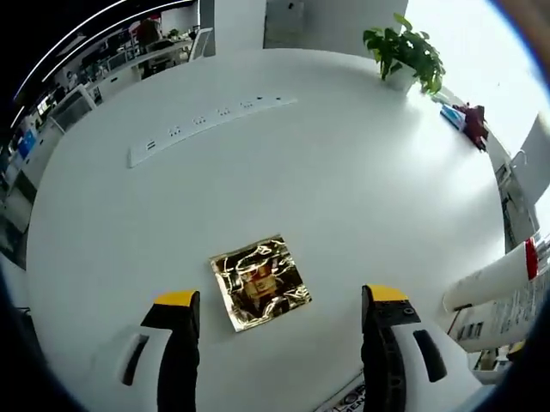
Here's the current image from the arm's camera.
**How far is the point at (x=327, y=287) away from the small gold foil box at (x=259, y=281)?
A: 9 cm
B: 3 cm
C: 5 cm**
C

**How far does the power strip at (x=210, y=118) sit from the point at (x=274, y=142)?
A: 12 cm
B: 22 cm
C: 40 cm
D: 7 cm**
A

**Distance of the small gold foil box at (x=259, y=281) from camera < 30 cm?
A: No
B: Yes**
B

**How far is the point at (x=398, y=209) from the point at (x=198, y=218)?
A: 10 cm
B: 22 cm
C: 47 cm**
B

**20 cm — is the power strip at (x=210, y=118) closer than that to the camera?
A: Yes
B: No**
B

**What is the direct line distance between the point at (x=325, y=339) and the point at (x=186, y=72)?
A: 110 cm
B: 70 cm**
B

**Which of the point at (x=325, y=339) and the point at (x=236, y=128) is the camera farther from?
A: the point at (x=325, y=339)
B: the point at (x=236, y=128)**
B

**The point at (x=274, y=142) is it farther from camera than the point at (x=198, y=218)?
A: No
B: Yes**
B

